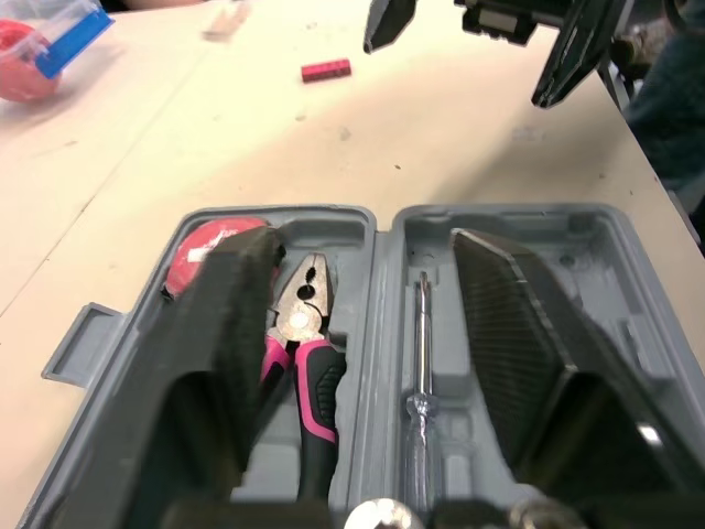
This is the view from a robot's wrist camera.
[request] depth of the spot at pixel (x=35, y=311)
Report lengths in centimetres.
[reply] 28.5cm.
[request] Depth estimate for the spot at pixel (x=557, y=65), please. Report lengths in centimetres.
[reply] Roughly 17.4cm.
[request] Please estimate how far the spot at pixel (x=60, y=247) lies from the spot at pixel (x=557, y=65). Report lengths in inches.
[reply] Straight line: 14.0in.
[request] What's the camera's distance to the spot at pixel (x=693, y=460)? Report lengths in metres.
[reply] Around 0.056m.
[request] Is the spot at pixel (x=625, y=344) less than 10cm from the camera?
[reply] nope
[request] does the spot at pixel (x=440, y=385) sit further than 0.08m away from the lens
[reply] yep
